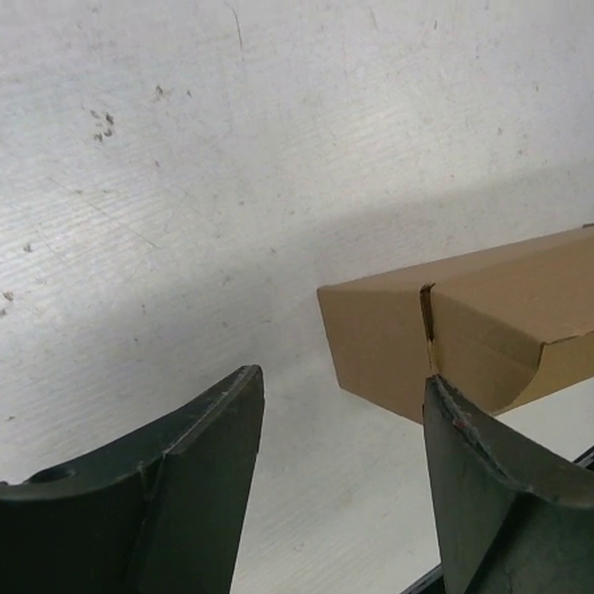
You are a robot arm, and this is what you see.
Input: How far to the side of the end effector does the plain brown cardboard paper box at column 522, row 320 lie? Give it in inches. A rough figure will do.
Output: Right by 2 inches
